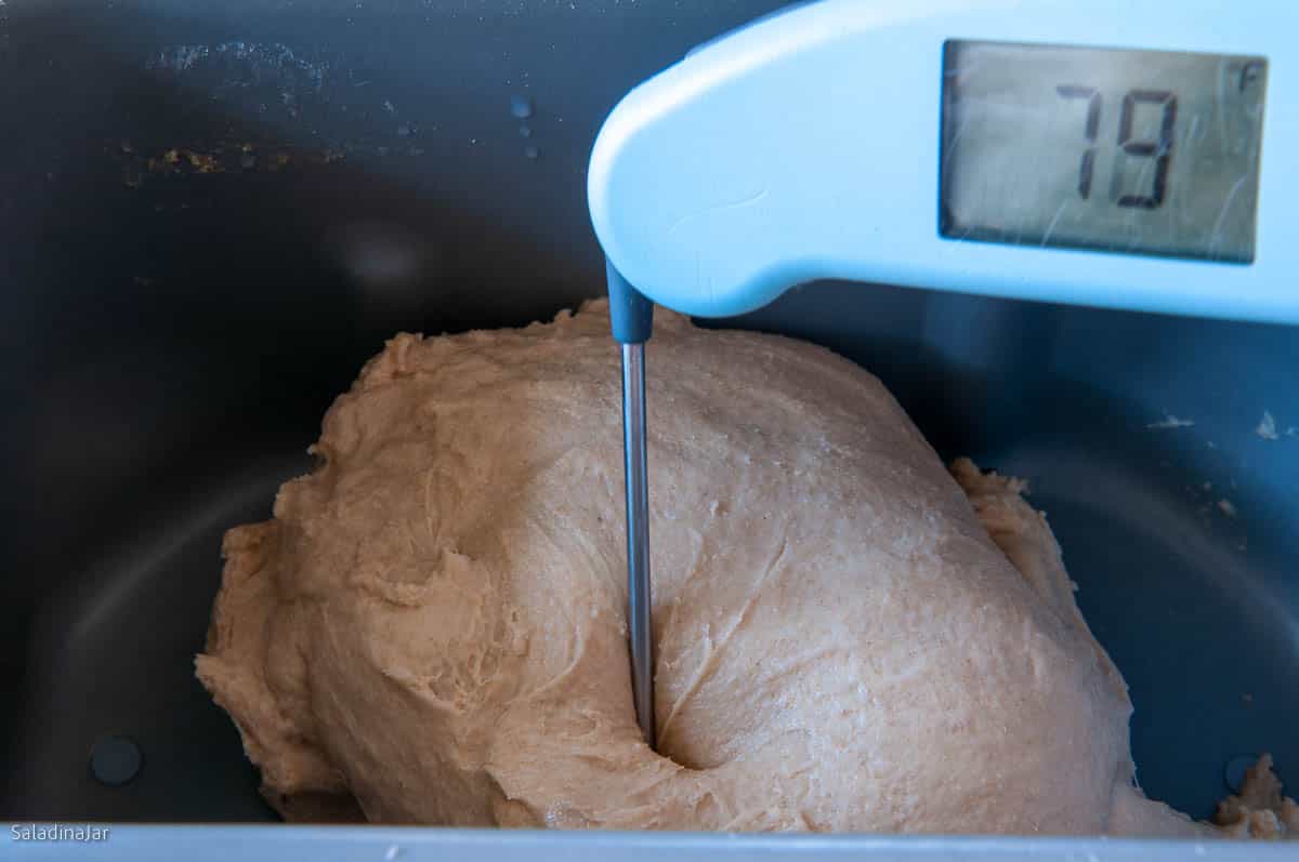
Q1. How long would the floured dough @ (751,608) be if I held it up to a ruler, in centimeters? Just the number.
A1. 14.7

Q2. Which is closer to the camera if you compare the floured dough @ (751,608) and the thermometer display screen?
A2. thermometer display screen

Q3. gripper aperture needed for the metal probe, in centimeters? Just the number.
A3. 0.3

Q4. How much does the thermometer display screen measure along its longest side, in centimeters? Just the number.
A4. 3.6

